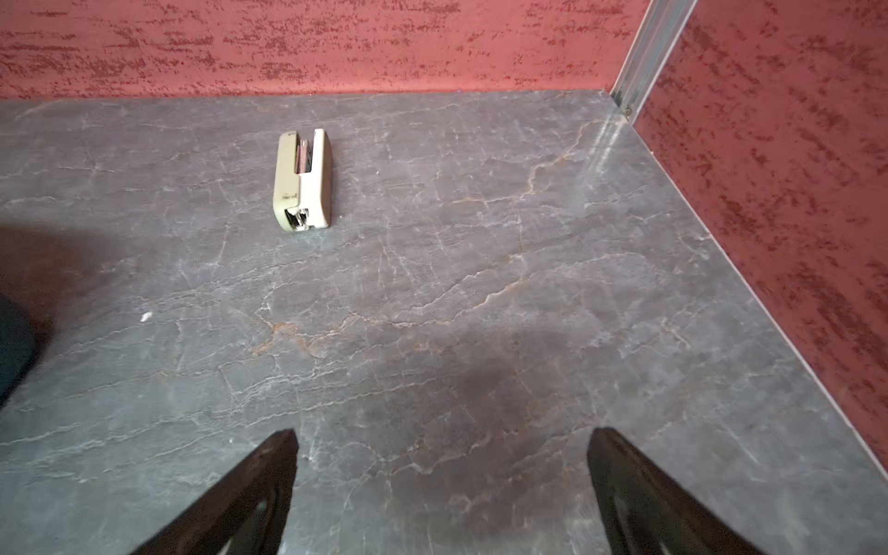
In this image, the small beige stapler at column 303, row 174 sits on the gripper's left.
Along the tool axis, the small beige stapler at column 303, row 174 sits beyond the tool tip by 20.1 centimetres.
